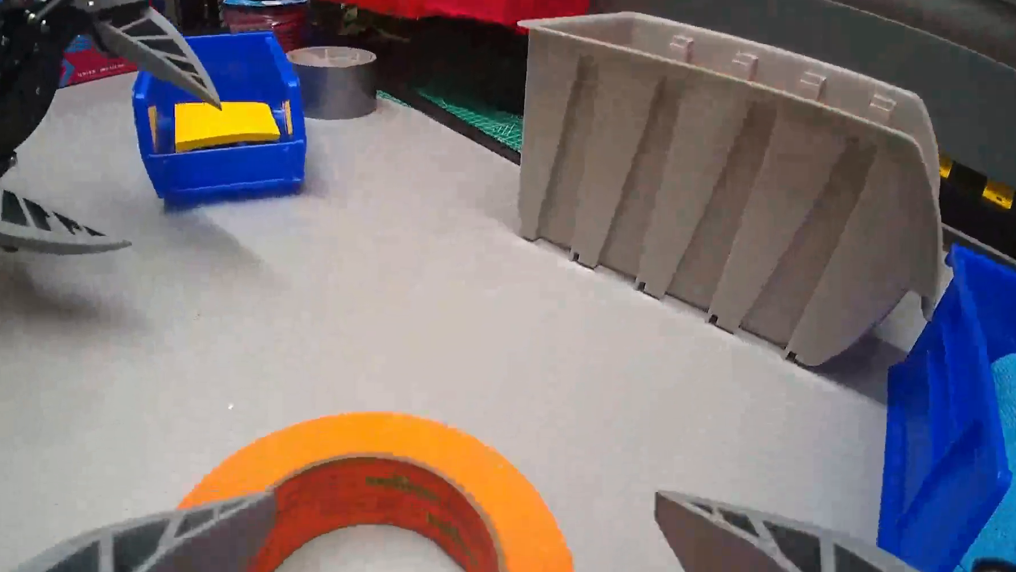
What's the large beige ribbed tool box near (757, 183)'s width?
8.6 in
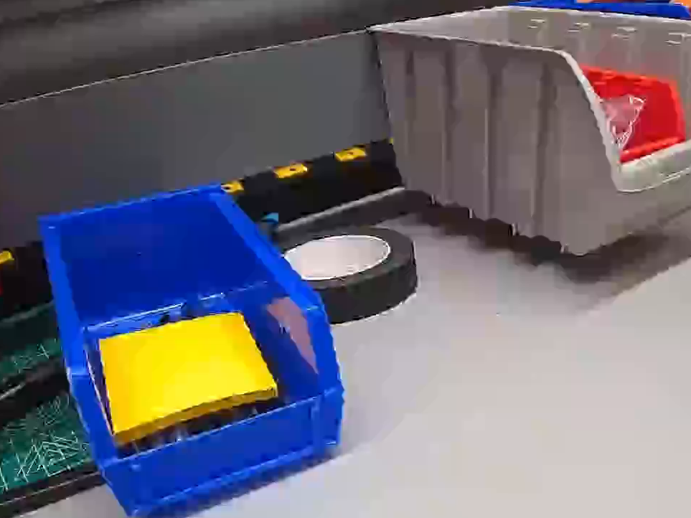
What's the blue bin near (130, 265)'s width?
4.1 in
